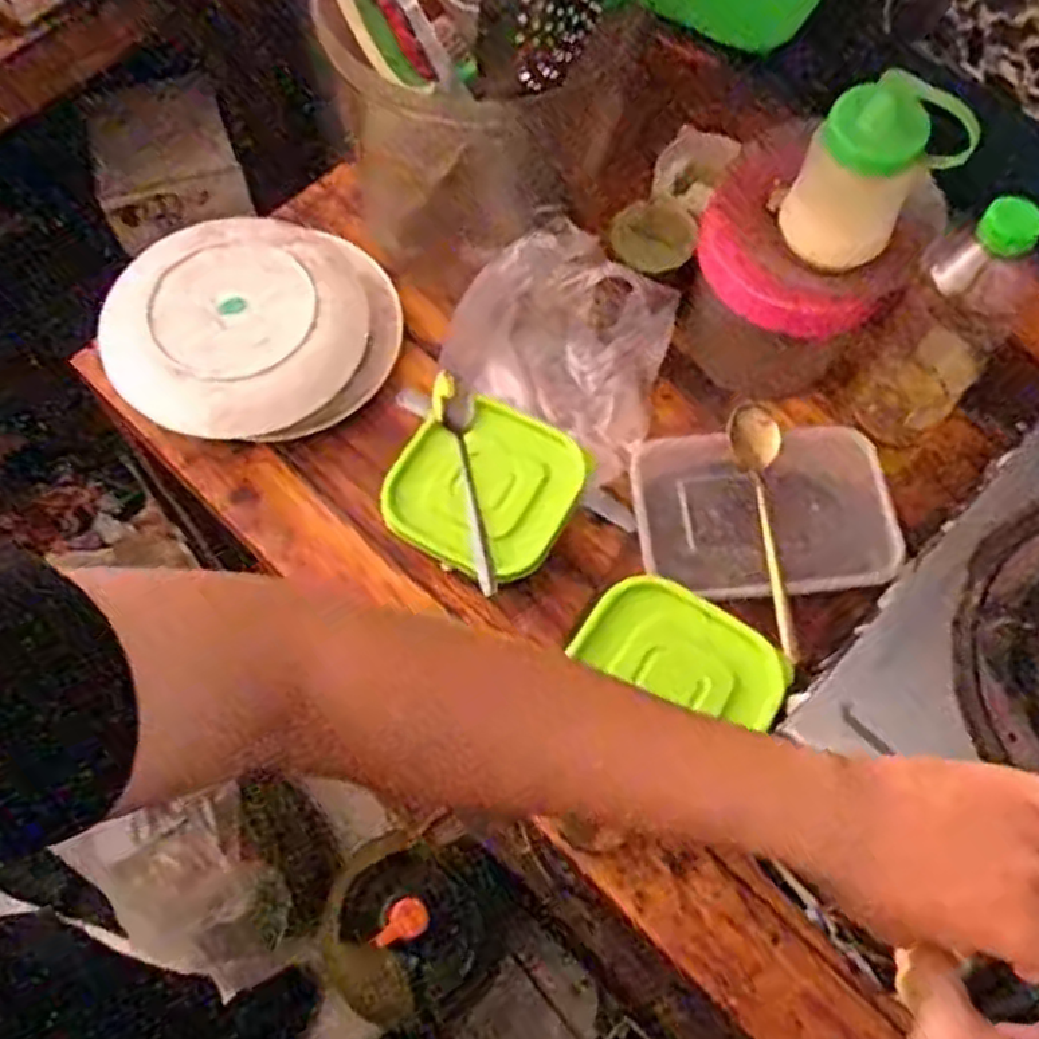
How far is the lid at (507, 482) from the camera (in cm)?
67.0
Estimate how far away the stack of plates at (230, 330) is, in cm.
74.3
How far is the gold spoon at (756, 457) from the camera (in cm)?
65.3
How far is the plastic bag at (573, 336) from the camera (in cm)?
73.1
